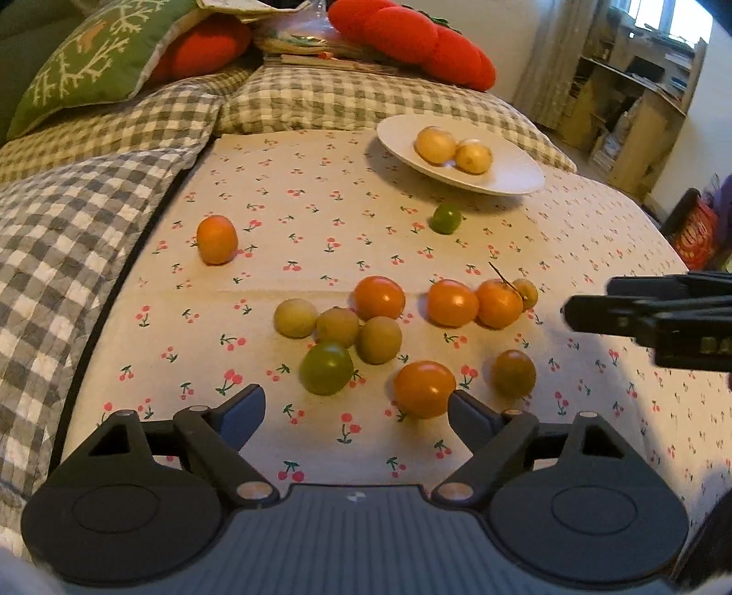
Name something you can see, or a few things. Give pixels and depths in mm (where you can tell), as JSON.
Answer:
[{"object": "white plate", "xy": [513, 181], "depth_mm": 363}, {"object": "green fruit", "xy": [326, 367], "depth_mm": 190}, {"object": "orange fruit", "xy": [425, 388], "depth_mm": 183}, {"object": "cherry-print cloth", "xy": [297, 197], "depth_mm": 328}, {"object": "lone lime", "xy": [444, 217], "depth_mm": 303}, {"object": "wooden shelf", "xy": [641, 91]}]

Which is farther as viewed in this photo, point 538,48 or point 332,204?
point 538,48

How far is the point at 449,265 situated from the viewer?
0.941ft

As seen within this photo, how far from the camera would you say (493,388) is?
21.2 centimetres

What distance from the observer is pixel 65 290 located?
17.7 cm

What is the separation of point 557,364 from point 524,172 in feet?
0.87

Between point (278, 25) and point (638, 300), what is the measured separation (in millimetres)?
762

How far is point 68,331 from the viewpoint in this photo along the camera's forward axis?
0.17 m

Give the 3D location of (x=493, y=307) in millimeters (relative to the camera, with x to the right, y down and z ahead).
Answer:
(98, -4, 228)

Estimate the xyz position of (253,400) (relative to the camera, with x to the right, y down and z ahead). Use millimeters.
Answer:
(-39, 34, 125)

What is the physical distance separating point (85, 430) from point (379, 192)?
341 millimetres

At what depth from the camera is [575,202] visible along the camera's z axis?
0.43 m

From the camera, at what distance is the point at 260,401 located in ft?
0.43

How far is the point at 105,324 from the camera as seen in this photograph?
0.21 m

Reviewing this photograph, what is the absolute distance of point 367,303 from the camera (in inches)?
8.87

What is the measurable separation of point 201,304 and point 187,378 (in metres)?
0.06

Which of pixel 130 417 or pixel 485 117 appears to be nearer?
pixel 130 417

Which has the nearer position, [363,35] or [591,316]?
[591,316]
